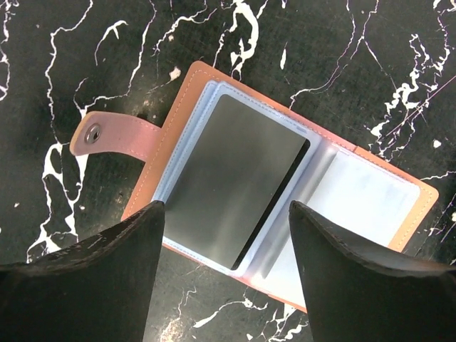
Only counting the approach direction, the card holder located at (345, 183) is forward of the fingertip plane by 1.4 centimeters.
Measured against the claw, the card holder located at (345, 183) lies right.
